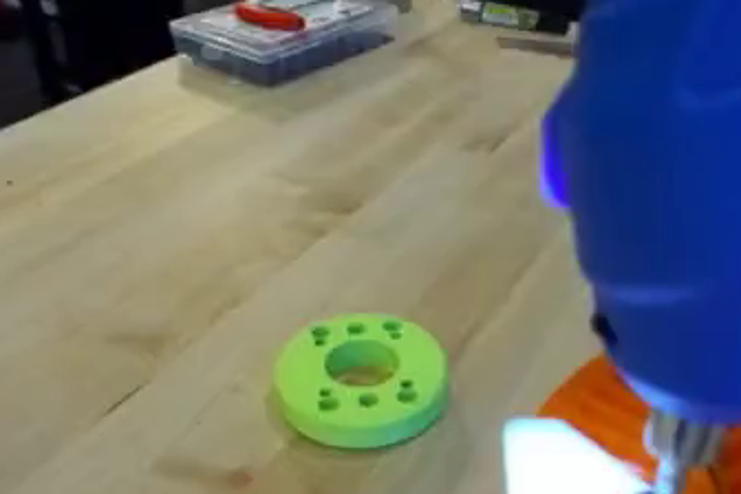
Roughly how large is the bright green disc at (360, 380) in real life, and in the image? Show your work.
Physical size: about 8.6 cm
Opposite edges: (276, 380), (446, 380)
Size in pixels = 446 - 276 = 170 px
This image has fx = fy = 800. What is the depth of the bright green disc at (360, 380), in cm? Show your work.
Depth = focal length * physical size / size in pixels = 800 * 8.6 / 170 = 40.5 cm
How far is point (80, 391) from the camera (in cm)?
41.8
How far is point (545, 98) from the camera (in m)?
0.770
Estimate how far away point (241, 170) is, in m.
0.621
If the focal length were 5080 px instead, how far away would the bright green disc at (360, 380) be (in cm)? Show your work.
Depth = focal length * physical size / size in pixels = 5080 * 8.6 / 170 = 257.0 cm
